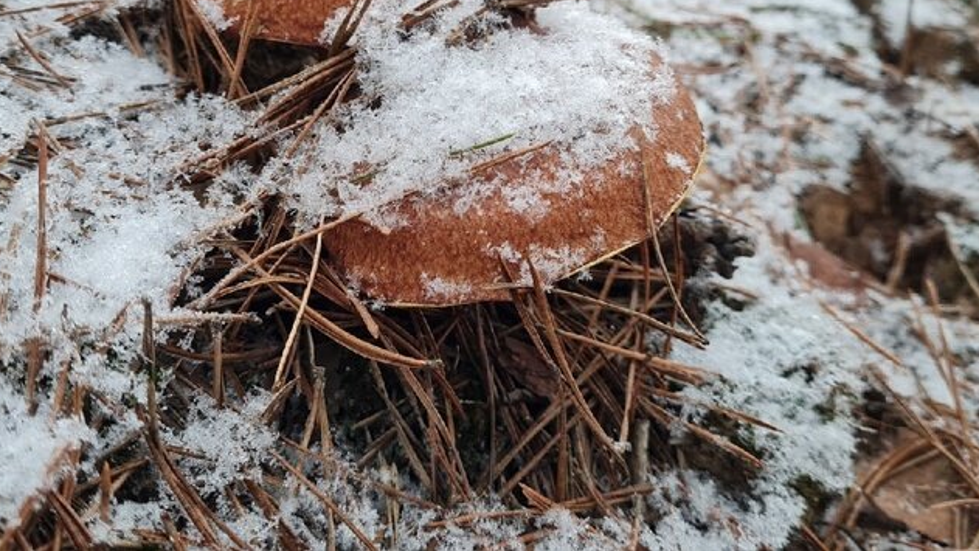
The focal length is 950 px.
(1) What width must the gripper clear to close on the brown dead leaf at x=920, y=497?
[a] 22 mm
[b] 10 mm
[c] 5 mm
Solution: [a] 22 mm
